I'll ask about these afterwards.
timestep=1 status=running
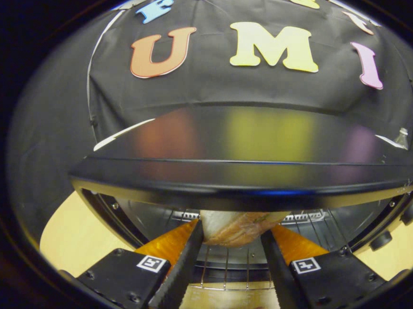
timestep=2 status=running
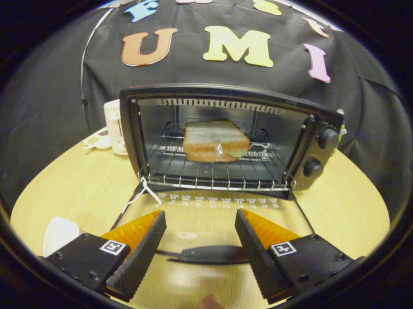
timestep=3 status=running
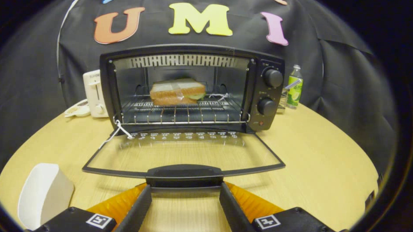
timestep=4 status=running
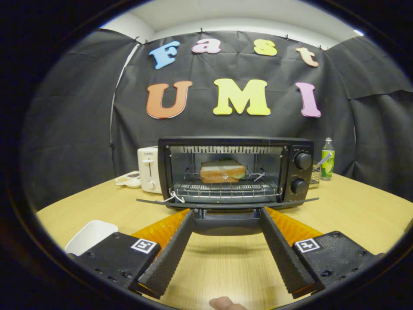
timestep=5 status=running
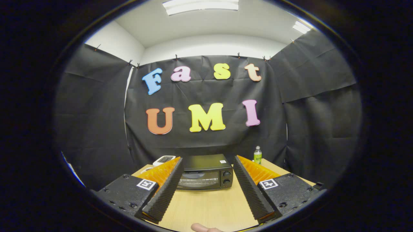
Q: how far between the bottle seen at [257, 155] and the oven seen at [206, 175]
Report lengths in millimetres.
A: Looks like 429mm.
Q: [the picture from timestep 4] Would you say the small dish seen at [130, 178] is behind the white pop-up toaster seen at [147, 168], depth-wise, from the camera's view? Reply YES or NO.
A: YES.
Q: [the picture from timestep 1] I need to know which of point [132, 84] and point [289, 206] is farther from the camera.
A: It would be point [132, 84].
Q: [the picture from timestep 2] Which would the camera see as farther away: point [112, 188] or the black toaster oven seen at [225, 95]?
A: Point [112, 188] is more distant.
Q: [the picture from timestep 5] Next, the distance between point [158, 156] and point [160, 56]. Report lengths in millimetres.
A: It comes to 1615mm.
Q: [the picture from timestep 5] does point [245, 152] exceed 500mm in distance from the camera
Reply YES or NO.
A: YES.
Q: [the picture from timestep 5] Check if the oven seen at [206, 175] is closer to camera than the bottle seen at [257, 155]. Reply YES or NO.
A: YES.
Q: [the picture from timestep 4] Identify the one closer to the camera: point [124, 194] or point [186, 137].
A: Point [186, 137] is closest.
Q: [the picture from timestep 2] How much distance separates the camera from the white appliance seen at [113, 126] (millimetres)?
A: About 296mm from the camera.
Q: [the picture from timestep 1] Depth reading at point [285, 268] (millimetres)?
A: The camera is 54mm from point [285, 268].
